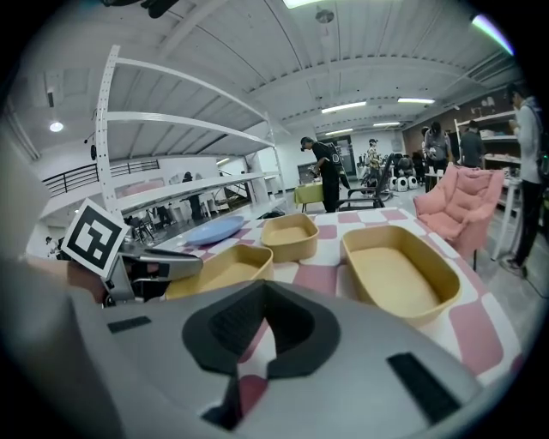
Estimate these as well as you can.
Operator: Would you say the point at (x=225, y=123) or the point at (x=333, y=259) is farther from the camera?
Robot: the point at (x=225, y=123)
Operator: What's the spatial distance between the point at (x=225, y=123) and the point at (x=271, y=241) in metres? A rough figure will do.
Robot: roughly 1.9 m
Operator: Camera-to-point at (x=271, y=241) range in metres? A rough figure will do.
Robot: roughly 0.3 m
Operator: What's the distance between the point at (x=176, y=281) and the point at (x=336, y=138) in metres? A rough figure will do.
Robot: roughly 6.3 m
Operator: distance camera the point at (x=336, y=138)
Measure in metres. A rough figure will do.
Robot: roughly 4.5 m
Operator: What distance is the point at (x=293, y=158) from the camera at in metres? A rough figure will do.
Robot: roughly 4.8 m
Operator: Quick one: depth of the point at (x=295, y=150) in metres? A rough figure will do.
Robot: roughly 4.7 m
